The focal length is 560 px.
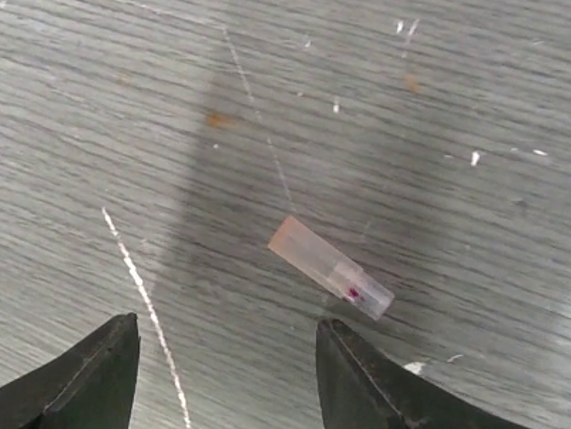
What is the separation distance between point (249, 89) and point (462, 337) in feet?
0.269

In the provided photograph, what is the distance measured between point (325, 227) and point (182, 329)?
0.174 feet

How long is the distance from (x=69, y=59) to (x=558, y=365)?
151 millimetres

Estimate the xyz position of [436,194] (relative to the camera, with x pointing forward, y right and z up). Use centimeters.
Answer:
(13.8, 3.6, 0.4)

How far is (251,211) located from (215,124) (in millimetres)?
25

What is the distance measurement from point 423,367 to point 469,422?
6.8 centimetres

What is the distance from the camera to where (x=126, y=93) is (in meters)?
0.154

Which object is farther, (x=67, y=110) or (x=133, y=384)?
(x=67, y=110)

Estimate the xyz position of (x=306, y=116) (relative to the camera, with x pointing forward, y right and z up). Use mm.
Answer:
(143, 5, 24)

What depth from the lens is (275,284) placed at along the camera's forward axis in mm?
152

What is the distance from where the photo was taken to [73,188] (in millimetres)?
164

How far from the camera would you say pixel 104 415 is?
0.351ft

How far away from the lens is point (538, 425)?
0.140 meters

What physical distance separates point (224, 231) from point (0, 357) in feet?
0.322

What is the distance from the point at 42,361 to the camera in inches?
7.02

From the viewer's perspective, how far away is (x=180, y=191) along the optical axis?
0.155 meters

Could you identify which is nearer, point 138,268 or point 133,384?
point 133,384

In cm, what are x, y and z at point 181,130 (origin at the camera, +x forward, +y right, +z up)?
(15.2, -2.8, 2.3)

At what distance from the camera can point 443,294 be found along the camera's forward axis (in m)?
0.141

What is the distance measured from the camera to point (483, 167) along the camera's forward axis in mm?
134

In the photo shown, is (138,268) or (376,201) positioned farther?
(138,268)
